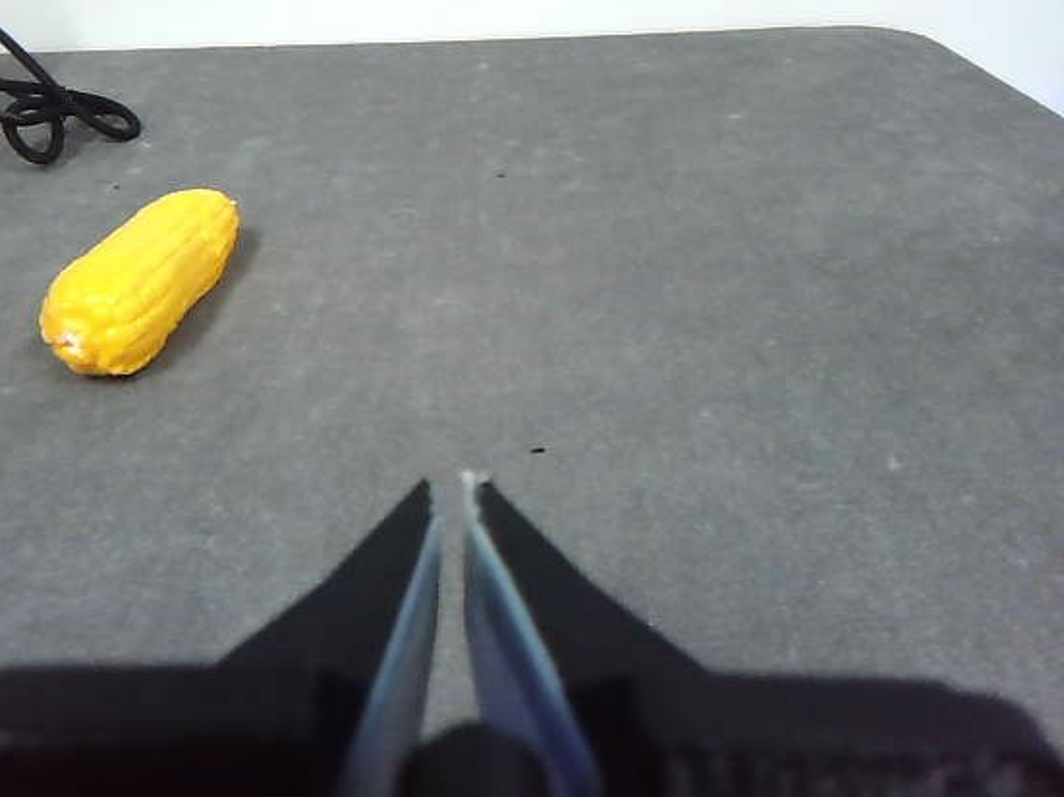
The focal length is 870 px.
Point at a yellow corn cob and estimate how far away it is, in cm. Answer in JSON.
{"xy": [122, 296], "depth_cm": 33.3}
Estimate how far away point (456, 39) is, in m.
0.726
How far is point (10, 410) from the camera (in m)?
0.334
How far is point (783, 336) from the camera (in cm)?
36.3
